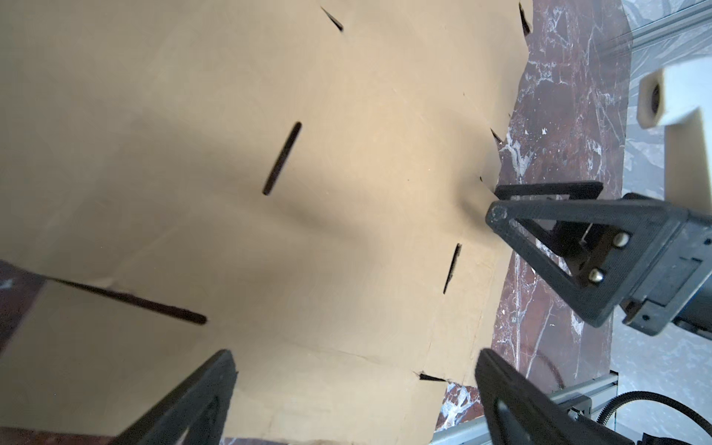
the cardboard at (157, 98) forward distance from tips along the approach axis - 1.8 inches.
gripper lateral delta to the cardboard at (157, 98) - Left by 3.1 inches.
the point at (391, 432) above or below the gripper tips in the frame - Below.
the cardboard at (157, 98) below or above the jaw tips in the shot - Above.
